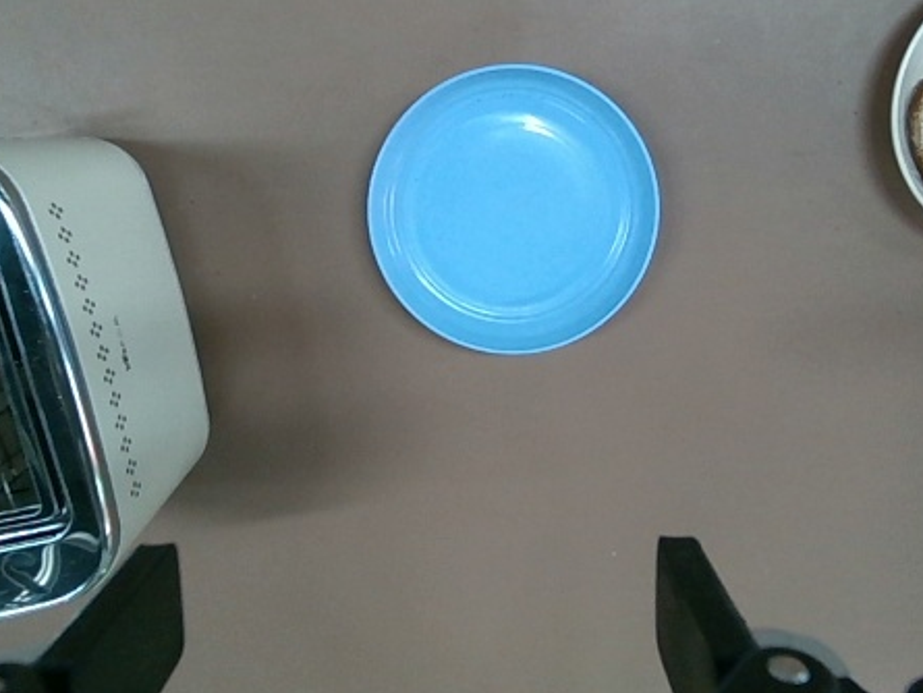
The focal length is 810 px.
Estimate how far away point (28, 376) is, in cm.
39.8
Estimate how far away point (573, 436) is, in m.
0.599
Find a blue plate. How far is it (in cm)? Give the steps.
Position in the image: (513, 198)
Endpoints: (368, 209), (658, 209)
Span in pixels = 658 - 368 = 290 px
Real span: about 19.9 cm
Depth = focal length * real span / span in pixels = 810 * 19.9 / 290 = 55.6 cm
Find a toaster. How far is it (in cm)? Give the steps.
Position in the image: (15, 264)
Endpoints: (2, 141), (10, 614)
Span in pixels = sqrt((10 - 2)^2 + (614 - 141)^2) = 473 px
Real span: about 24.7 cm
Depth = focal length * real span / span in pixels = 810 * 24.7 / 473 = 42.3 cm
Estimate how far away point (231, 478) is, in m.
0.598
